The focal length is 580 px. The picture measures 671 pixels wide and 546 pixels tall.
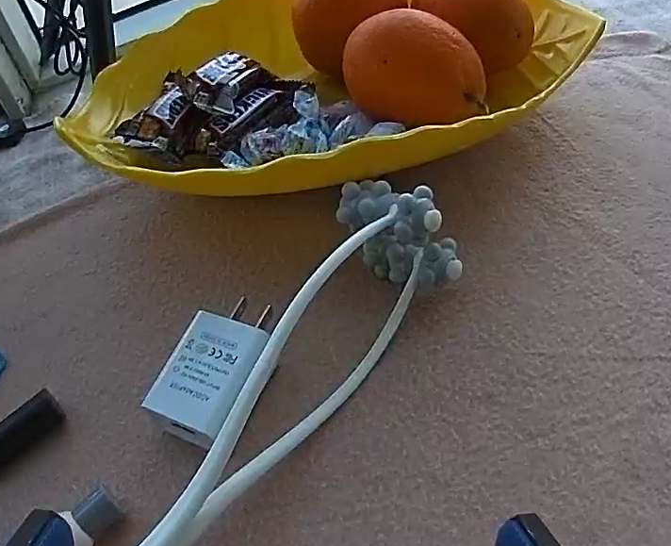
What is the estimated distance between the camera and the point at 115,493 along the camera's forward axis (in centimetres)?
20.5

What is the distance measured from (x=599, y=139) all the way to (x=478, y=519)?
0.22m

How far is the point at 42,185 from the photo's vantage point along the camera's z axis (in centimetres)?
34.8

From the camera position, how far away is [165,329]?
9.96 inches

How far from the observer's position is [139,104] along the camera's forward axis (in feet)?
1.08

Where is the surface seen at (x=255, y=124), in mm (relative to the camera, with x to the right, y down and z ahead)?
(-42, -82, 310)

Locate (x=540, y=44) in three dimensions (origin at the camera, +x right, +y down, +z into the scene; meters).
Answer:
(0.124, -0.140, 0.318)

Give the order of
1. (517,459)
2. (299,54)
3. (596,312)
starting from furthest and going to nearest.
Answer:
(299,54) → (596,312) → (517,459)

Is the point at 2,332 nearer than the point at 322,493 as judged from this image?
No

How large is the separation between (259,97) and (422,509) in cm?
23.6

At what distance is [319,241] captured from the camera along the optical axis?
0.898ft

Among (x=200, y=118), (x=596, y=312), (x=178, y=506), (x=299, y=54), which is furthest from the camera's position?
(x=299, y=54)

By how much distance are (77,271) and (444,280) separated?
187 millimetres

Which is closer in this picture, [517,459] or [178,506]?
[178,506]

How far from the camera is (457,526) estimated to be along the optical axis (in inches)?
7.21

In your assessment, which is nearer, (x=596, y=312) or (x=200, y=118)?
(x=596, y=312)

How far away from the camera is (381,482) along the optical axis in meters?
0.20

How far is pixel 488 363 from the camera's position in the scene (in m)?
0.22

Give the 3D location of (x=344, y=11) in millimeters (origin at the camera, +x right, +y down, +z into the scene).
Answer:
(8, -151, 312)

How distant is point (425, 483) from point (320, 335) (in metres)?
0.08

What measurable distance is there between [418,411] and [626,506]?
8.7 centimetres

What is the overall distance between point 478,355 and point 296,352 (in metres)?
0.07

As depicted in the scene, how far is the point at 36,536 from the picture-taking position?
0.08m
